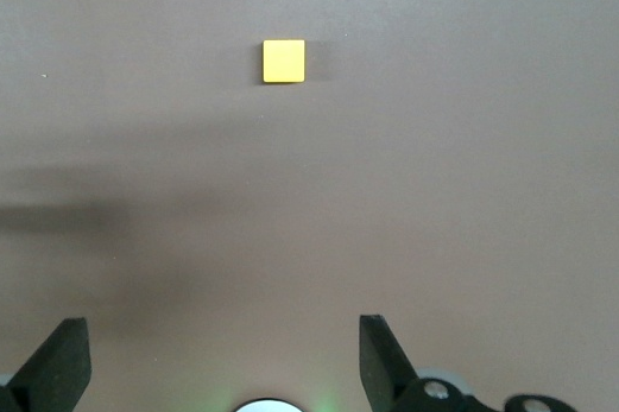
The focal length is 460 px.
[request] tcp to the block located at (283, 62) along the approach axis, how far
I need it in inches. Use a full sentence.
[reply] Along where the gripper points, the separation between its tips and the block located at (283, 62) is 16.2 inches.
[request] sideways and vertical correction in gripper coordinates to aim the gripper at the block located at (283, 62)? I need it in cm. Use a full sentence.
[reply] In the gripper's frame, pointing the fingers straight at the block located at (283, 62) calls for a shift of 4.9 centimetres right and 12.7 centimetres up.
